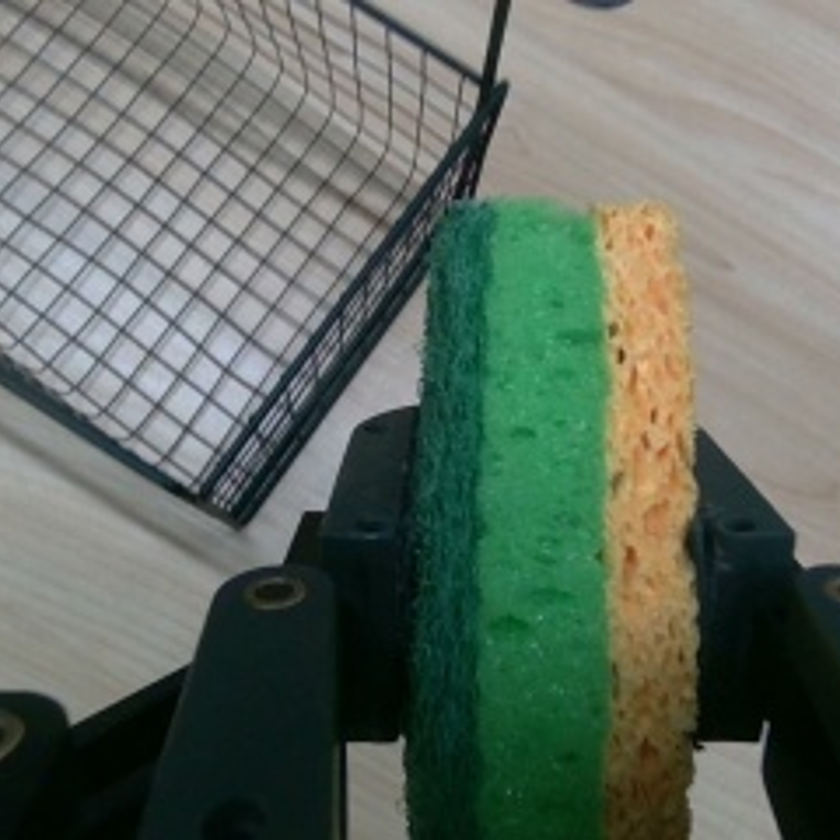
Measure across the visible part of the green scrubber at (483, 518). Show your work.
True span ≈ 1.8 cm
Edges: (418, 516), (600, 523)
Apparent span = √((600 − 418)² + (523 − 516)²) = 182 px
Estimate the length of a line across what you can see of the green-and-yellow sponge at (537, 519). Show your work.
True span ≈ 2.6 cm
Edges: (418, 519), (687, 519)
Apparent span = 687 − 418 = 269 px
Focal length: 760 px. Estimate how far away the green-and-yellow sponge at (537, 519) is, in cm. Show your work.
Depth = focal length × true span / apparent span = 760 × 2.6 / 269 = 7.3 cm
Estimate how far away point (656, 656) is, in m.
0.069
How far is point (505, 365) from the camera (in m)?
0.074
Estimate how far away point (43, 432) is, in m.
0.252
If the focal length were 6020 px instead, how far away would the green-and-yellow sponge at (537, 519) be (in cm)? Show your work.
Depth = focal length × true span / apparent span = 6020 × 2.6 / 269 = 58.2 cm
